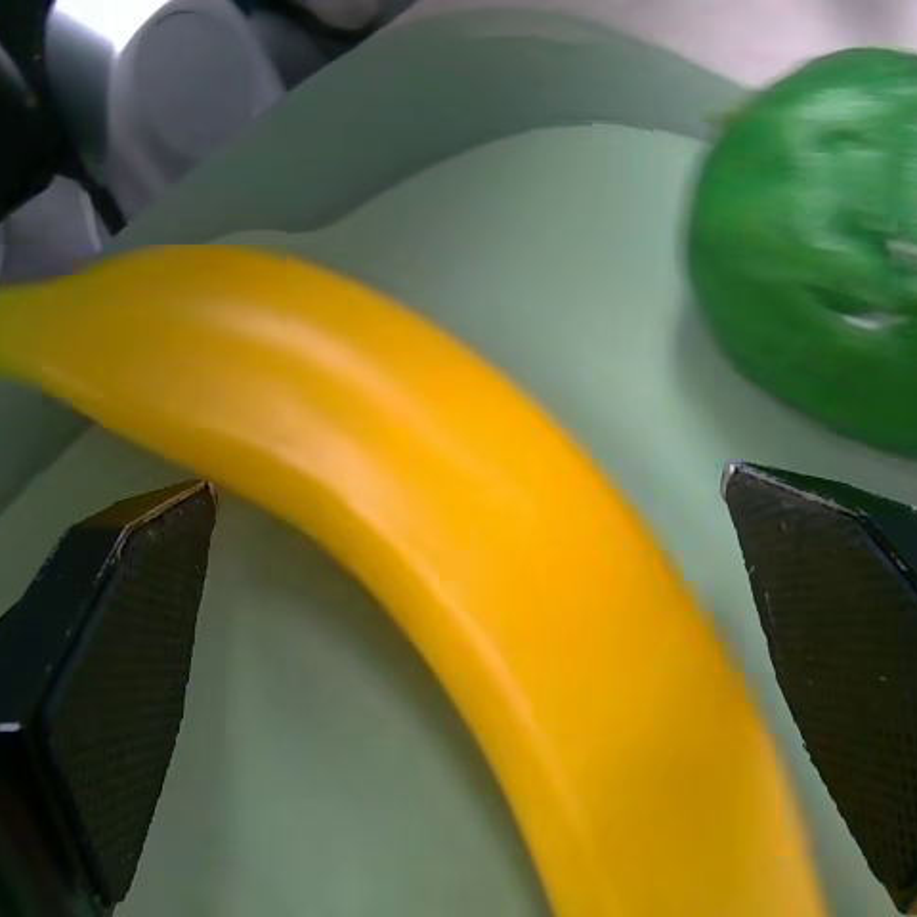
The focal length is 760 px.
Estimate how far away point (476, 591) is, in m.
0.089
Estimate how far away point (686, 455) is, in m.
0.122
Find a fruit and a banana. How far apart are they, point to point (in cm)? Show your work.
Fruit: at (856, 276), depth ≈ 10.3 cm
Banana: at (249, 363), depth ≈ 9.8 cm
Gap across the image ≈ 8.4 cm
Depth gap = 10.3 − 9.8 = 0.5 cm
Straight-line distance = √(gap across the image² + depth gap²) = √(8.4² + 0.5²) = 8.4 cm
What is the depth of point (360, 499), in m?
0.093
